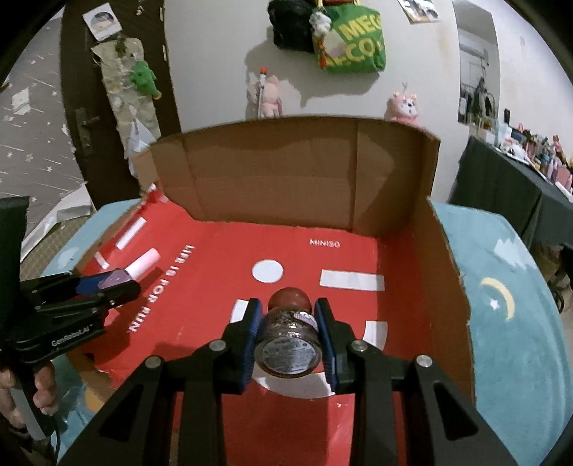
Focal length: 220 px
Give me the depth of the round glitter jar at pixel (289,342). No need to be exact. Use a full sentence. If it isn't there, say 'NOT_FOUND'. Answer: In this image, the depth of the round glitter jar at pixel (289,342) is roughly 85 mm.
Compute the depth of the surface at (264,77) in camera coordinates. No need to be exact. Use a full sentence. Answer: The range from the camera to the surface at (264,77) is 871 mm.
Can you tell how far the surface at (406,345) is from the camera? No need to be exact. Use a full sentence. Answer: The surface at (406,345) lies at roughly 143 mm from the camera.
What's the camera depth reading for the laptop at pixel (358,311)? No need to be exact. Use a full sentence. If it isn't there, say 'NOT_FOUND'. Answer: NOT_FOUND
